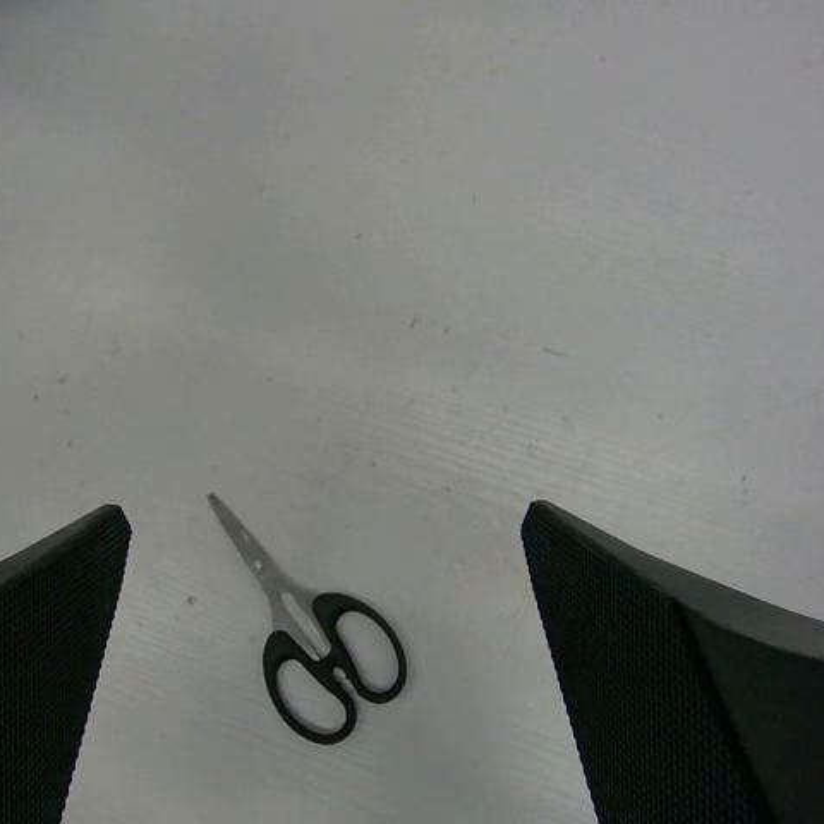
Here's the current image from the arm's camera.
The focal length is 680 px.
<question>which way to nudge the arm for the scissors, left or right
Reply in plain English.</question>
<answer>With respect to the fingers, the scissors is located on the left.</answer>
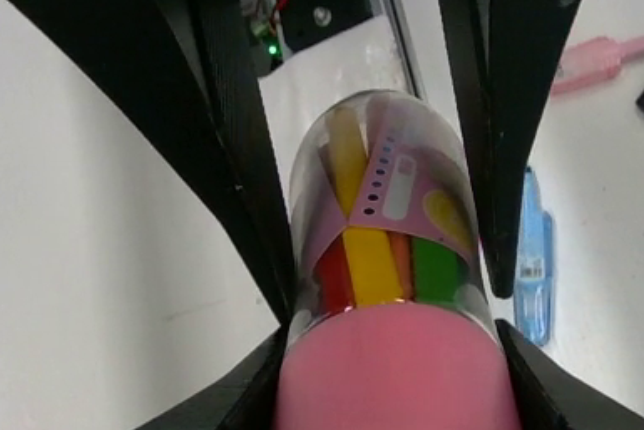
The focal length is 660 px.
<question>which way to nudge the arm for the pink highlighter at (596, 61), left or right
Reply in plain English.</question>
<answer>With respect to the fingers, the pink highlighter at (596, 61) is located on the right.</answer>
